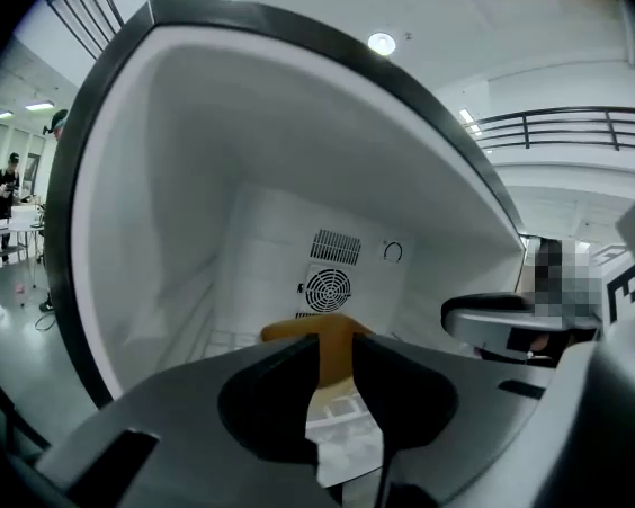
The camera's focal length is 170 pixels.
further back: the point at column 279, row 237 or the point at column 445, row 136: point at column 279, row 237
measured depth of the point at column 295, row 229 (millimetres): 253
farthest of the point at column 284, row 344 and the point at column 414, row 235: point at column 414, row 235
